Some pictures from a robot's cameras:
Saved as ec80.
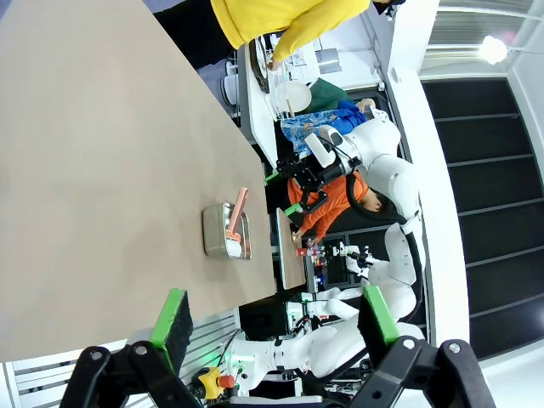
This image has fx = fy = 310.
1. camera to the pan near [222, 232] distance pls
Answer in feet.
about 2 feet
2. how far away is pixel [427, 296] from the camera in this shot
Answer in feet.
about 14 feet
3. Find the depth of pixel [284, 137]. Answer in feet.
about 8 feet
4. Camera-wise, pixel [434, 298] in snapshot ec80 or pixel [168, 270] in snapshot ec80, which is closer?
pixel [168, 270] in snapshot ec80
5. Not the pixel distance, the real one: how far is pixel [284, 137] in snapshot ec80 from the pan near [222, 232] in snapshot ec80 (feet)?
about 6 feet
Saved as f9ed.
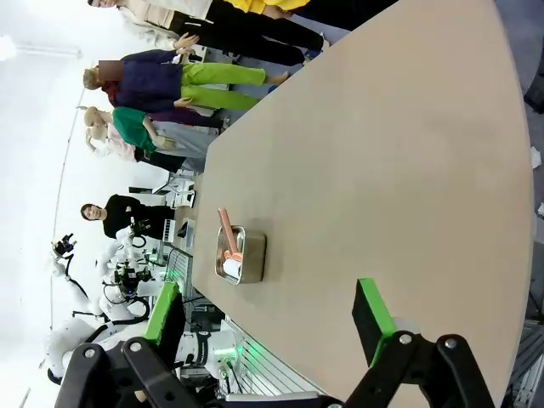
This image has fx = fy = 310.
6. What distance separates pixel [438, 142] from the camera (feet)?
about 1 foot
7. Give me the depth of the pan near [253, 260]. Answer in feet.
about 2 feet
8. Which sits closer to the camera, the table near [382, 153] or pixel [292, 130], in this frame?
the table near [382, 153]
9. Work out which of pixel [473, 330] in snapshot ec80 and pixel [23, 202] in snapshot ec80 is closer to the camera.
pixel [23, 202] in snapshot ec80
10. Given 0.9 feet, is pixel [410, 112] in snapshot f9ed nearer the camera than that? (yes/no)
no
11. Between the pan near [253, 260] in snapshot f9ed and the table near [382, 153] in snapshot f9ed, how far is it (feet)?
about 1 foot
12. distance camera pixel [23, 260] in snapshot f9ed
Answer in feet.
about 11 feet
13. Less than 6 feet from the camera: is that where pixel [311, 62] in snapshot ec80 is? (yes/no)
no
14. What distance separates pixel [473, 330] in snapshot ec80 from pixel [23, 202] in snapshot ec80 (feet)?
about 18 feet
